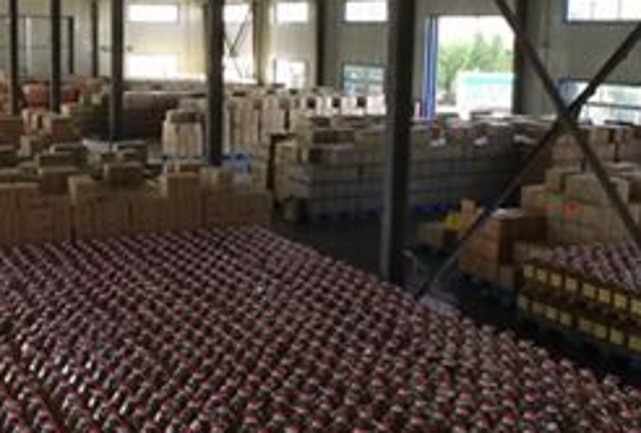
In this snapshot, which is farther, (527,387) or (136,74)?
(136,74)

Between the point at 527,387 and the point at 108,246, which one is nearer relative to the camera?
the point at 527,387

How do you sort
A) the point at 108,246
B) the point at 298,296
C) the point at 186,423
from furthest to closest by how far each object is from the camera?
1. the point at 108,246
2. the point at 298,296
3. the point at 186,423

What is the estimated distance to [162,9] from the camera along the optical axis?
34.3m

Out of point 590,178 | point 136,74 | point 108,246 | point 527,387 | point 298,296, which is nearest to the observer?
point 527,387

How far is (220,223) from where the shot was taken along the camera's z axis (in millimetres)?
10024

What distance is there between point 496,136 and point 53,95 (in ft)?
32.0

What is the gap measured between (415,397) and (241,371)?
39.3 inches

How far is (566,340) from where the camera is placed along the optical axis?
10.5m

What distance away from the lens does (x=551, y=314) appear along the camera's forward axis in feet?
34.5

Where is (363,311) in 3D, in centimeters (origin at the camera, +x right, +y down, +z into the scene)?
(29, 69, 695)

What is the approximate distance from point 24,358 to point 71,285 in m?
1.72

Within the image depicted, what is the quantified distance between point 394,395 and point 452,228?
297 inches

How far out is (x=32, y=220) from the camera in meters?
8.78

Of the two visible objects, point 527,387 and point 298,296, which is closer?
point 527,387

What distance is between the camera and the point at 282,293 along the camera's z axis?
7.26m

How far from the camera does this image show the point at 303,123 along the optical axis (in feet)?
54.4

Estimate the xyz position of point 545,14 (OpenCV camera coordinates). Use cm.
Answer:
(525, -484, 2298)

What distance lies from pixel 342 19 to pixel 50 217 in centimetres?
2160

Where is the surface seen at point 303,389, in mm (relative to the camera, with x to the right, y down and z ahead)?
(-112, 974, 5325)

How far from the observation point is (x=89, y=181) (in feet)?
31.5

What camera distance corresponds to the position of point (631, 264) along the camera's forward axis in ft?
34.8

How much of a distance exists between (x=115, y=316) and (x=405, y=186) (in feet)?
12.8
